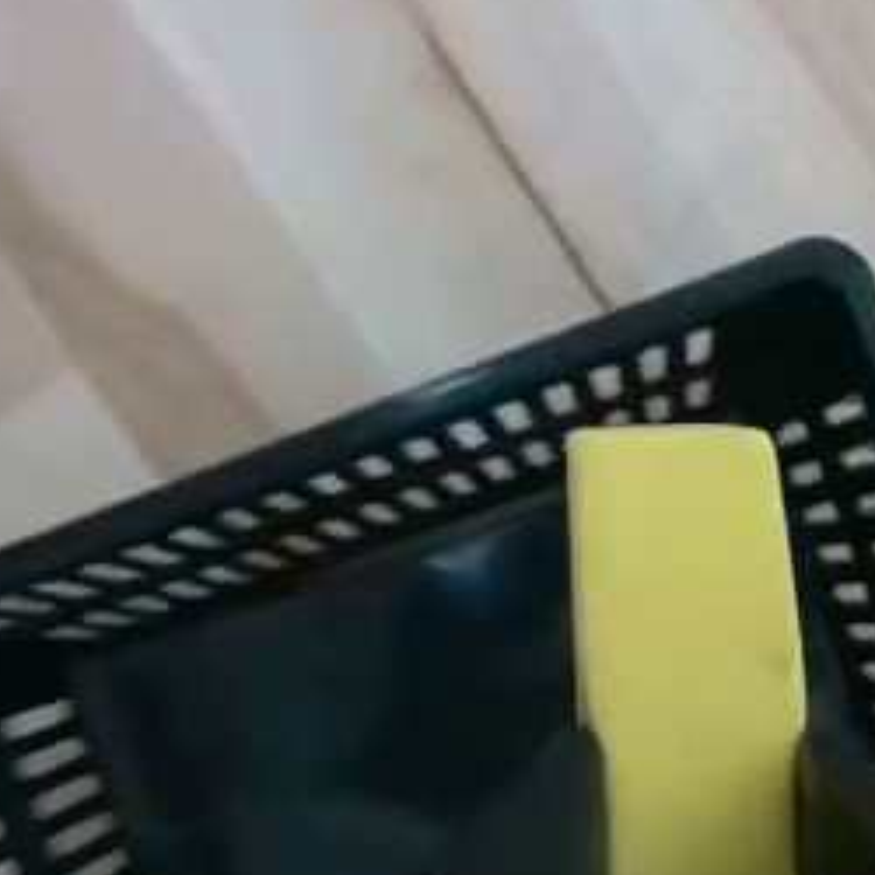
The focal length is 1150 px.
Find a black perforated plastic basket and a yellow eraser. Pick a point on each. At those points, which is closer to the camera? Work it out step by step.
Black perforated plastic basket: pixel (162, 729), depth ≈ 20.6 cm
Yellow eraser: pixel (680, 572), depth ≈ 11.6 cm
Comparison: 11.6 < 20.6
Closer to the camera: yellow eraser
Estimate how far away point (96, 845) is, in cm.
19.5
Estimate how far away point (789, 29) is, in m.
0.197
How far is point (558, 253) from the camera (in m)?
0.201
